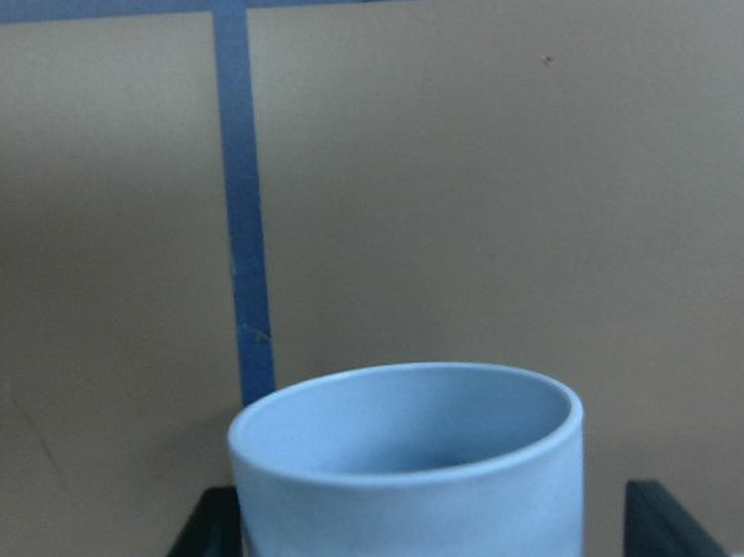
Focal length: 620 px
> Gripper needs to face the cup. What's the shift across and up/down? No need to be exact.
1 cm left, 3 cm up
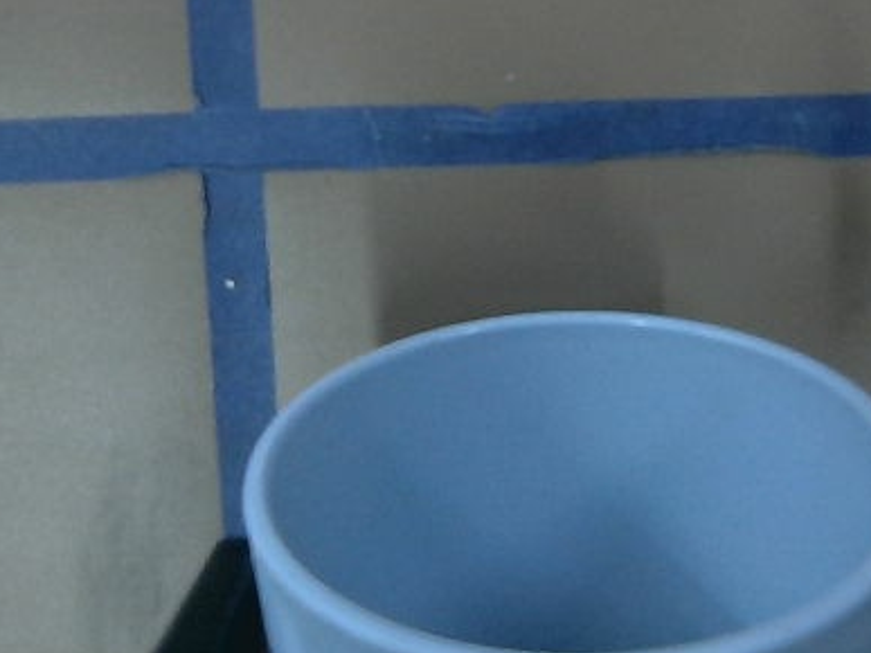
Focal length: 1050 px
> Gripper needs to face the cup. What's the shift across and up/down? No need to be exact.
0 cm left, 1 cm up
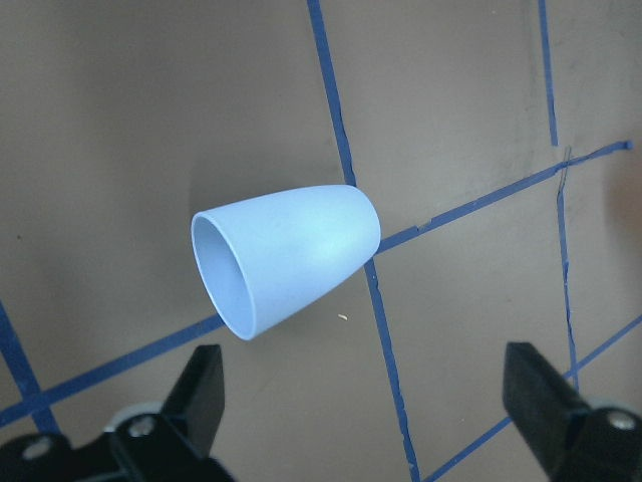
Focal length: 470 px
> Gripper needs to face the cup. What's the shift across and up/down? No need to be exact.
4 cm left, 1 cm up
